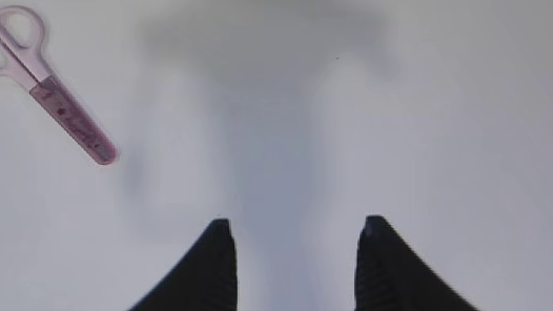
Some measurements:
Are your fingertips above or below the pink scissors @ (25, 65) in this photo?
In the photo, the fingertips are below the pink scissors @ (25, 65).
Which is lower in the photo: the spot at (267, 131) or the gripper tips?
In the photo, the gripper tips appear lower than the spot at (267, 131).
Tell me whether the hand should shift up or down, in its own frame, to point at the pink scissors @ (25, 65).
Move the gripper down.
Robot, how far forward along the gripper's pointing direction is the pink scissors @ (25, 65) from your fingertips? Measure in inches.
The pink scissors @ (25, 65): 9.3 in.
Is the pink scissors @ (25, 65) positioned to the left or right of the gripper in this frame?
The pink scissors @ (25, 65)? left.
